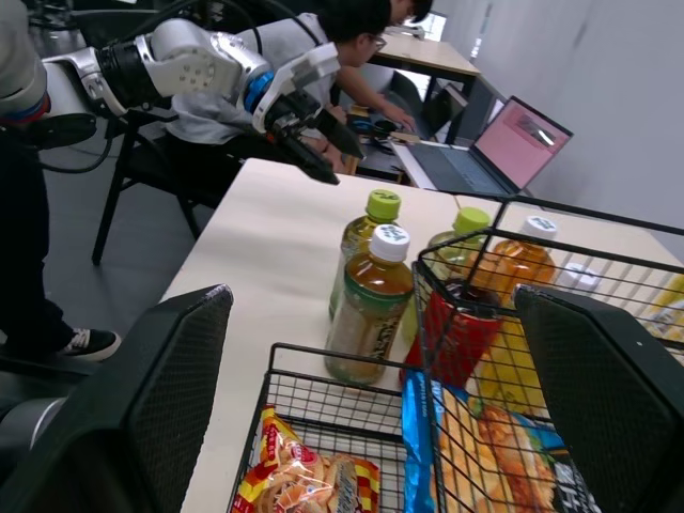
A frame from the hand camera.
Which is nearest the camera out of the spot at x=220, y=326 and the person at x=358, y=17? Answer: spot at x=220, y=326
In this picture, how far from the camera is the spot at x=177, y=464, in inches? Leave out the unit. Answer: 2.7
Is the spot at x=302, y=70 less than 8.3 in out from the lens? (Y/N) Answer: N
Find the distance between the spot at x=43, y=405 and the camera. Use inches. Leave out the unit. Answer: 15.0
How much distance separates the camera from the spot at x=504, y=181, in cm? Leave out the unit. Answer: 118.9
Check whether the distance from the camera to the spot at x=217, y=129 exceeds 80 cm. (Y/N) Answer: Y
